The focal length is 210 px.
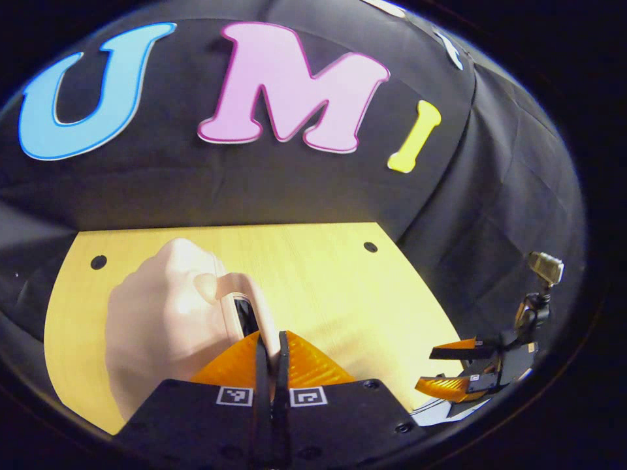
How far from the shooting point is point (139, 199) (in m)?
0.327

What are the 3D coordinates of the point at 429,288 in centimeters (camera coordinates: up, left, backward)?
(-27.3, -55.9, -85.1)

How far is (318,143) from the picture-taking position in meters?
0.373

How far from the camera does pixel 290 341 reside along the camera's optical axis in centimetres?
11.3

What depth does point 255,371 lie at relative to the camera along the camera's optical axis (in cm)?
7.5

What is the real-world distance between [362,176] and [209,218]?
15.75 inches

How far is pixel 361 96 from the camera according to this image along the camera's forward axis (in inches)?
11.76

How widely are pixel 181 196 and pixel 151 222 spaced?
0.133 m

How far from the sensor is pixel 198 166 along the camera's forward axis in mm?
327

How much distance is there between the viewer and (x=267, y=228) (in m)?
0.568

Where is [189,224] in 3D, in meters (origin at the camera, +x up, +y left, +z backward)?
(0.033, 0.308, -0.456)

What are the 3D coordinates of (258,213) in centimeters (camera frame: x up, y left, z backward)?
(6.1, 13.8, -50.9)

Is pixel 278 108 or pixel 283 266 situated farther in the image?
pixel 283 266

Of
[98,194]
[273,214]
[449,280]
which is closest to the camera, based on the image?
[98,194]

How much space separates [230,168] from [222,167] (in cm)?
1.6

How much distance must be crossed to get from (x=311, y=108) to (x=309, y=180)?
0.196m

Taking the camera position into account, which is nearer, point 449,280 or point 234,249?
point 234,249

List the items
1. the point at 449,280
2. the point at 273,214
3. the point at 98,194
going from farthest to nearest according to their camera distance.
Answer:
the point at 449,280, the point at 273,214, the point at 98,194

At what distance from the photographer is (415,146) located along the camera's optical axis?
1.520 ft

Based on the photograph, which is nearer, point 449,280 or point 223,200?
point 223,200

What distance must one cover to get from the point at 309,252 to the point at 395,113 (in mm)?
452

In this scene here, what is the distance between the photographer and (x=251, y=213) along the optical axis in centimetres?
50.2
